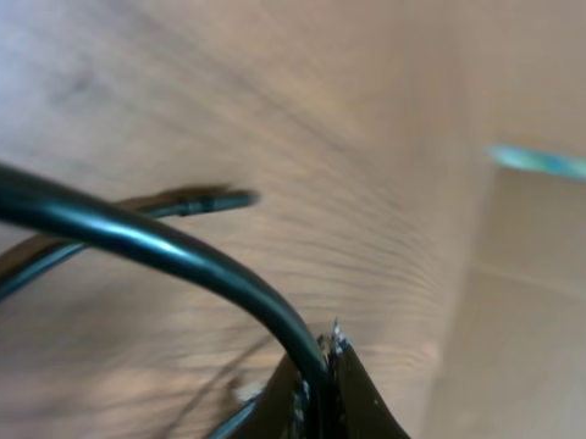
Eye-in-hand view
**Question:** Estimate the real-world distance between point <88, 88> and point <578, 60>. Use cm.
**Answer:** about 53.7 centimeters

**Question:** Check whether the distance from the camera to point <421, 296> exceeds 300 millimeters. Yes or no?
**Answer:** yes

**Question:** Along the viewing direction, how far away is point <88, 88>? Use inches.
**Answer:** about 3.9 inches

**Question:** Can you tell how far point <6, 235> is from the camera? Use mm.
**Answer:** about 92 millimeters

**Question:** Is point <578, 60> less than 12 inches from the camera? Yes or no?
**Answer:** no

